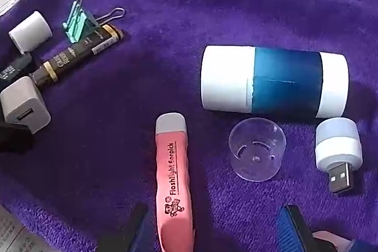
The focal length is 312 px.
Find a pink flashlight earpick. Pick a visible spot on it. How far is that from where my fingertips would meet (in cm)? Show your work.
Where the fingertips would meet: pixel (220, 217), depth: about 12.9 cm
Pink flashlight earpick: pixel (174, 194), depth: about 13.9 cm
Ahead = object depth - fingertip depth = 13.9 - 12.9 = 1.0 cm
Right of the fingertips: about -2.1 cm
Down from the fingertips: about -0.9 cm
Distance = sqrt(ahead^2 + right^2 + down^2) = sqrt(1.0^2 + (-2.1)^2 + (-0.9)^2) = 2.5 cm
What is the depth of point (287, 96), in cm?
15.1
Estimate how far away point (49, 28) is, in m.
0.230
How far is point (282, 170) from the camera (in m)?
0.154
